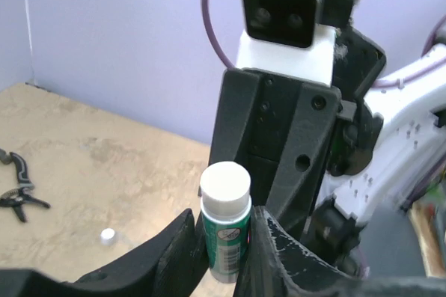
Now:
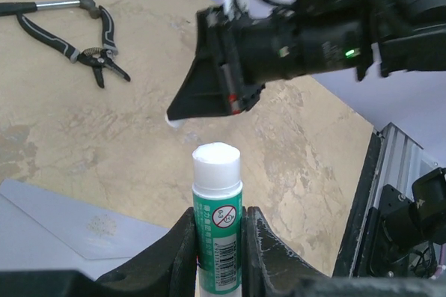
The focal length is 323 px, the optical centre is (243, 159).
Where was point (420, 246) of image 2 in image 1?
[339, 261]
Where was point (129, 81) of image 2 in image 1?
[49, 207]
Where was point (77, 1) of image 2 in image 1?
out of view
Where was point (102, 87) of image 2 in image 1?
[24, 221]
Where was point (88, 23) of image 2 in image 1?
[2, 170]
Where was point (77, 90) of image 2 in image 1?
[1, 232]
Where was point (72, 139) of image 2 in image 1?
hidden
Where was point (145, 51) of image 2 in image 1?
[59, 177]
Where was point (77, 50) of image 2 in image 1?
out of view
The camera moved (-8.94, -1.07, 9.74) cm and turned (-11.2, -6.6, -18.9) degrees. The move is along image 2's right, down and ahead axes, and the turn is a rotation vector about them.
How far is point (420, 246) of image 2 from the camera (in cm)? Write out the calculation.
Same point in image 1: (339, 261)
Lens distortion: small
Without the rotation = (339, 261) rotated by (11.2, 6.6, 18.9) degrees = (346, 229)
Parallax in x = 346 − 420 = -74 px
Pixels from centre = 346 − 243 = 103 px
Depth = (focal length × move right − pixels from centre × move ahead) / parallax = (323 × (-8.94) − 103 × 9.74) / (-74) = (-2887.62 − 1003.22) / (-74) = -3890.84 / (-74) = 52.6 cm
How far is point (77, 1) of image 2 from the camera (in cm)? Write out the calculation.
Same point in image 1: out of view, so can't triangulate
Depth by eye ≈ 51.1 cm
